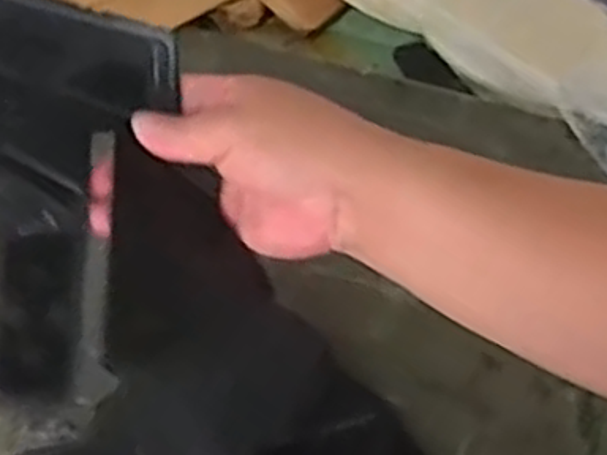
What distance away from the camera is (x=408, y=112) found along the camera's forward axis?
0.775m

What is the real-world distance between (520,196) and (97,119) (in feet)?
0.634

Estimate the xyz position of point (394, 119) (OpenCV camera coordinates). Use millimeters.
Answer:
(70, -84, 773)

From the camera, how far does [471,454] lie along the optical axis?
2.112ft

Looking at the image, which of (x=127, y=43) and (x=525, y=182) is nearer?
(x=525, y=182)

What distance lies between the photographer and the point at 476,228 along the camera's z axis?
0.418 metres

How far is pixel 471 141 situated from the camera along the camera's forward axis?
771 millimetres

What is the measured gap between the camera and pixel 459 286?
1.411ft

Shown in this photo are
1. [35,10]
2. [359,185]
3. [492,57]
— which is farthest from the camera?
[492,57]

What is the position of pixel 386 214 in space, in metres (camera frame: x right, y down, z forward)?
(0.035, -0.006, 0.423)

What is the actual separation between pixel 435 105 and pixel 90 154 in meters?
0.383

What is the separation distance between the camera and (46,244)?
43.6 centimetres

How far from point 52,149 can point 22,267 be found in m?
0.057

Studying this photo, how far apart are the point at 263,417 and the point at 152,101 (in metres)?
0.232

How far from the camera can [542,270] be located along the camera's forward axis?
41.6 centimetres

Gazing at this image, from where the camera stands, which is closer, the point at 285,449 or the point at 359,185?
the point at 359,185

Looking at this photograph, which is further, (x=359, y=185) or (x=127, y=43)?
(x=127, y=43)

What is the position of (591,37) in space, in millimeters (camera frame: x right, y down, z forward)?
(220, -144, 743)

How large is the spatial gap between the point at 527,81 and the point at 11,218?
17.80 inches

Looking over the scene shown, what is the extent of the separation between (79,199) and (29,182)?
22 mm

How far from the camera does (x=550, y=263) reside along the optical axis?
41.4 cm

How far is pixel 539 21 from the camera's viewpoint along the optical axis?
0.758 metres

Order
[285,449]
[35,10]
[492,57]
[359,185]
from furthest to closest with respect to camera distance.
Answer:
1. [492,57]
2. [285,449]
3. [35,10]
4. [359,185]
